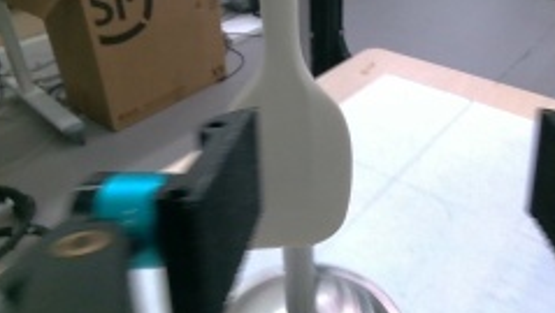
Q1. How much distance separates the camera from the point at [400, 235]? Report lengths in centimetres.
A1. 44 centimetres from the camera.

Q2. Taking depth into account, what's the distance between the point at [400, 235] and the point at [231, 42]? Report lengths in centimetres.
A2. Roughly 207 centimetres in a straight line.

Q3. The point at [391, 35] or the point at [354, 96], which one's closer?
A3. The closer one is the point at [354, 96].

